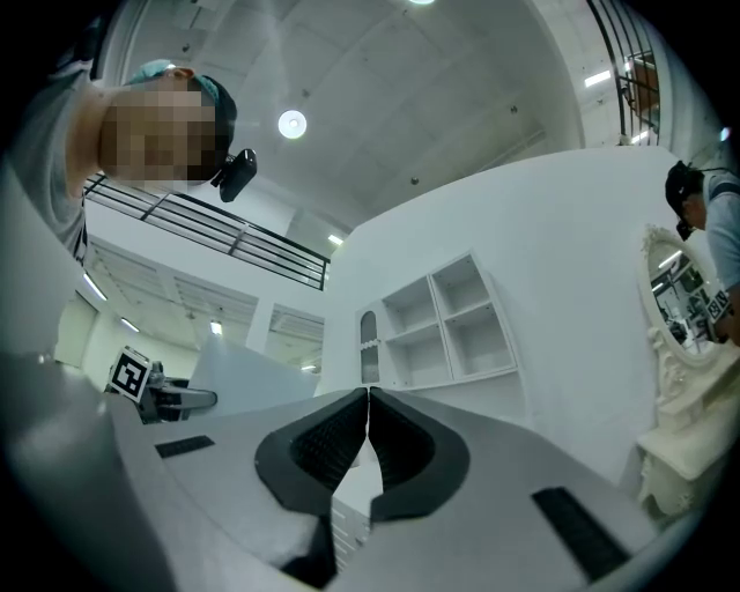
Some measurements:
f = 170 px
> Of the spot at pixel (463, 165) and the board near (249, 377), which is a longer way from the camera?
spot at pixel (463, 165)
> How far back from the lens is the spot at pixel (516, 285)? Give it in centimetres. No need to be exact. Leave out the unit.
86
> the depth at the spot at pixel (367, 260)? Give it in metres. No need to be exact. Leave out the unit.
2.21
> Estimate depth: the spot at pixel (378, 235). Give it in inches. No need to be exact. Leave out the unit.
88
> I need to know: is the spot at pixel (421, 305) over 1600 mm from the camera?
no
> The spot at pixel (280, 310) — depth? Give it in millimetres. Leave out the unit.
2252
